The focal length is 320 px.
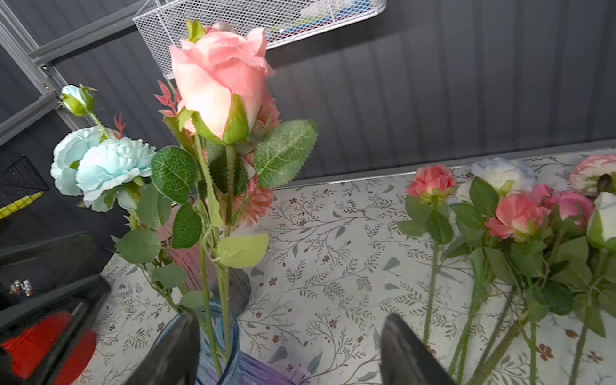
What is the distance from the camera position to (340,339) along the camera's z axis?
0.504 m

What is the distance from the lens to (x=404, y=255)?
55.9 centimetres

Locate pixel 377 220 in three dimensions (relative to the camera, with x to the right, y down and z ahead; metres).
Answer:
(0.131, 0.046, 0.628)

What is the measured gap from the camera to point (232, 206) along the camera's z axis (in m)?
0.235

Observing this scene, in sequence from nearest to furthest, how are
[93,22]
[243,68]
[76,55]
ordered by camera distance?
1. [243,68]
2. [93,22]
3. [76,55]

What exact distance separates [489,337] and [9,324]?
488mm

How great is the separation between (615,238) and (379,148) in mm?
399

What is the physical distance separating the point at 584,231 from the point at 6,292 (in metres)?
0.612

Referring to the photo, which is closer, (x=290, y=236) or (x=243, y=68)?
(x=243, y=68)

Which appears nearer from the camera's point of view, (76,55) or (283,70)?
(283,70)

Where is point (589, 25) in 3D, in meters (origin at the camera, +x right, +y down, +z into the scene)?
(0.428, -0.241, 0.481)

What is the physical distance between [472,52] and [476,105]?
0.103 meters

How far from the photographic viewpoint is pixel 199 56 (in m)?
0.162

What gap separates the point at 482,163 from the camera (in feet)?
1.764

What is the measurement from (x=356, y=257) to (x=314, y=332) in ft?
0.458

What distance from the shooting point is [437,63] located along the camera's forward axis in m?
0.560

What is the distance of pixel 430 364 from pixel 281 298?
0.528 m

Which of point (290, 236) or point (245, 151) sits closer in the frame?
point (245, 151)

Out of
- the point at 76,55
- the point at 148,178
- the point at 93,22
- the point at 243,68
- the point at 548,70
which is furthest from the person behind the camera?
the point at 76,55

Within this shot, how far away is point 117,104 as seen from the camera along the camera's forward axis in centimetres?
77.1

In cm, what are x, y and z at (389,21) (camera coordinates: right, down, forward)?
(13.9, -27.7, 52.3)

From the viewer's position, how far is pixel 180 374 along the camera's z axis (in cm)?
7.6

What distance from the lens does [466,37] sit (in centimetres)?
52.2
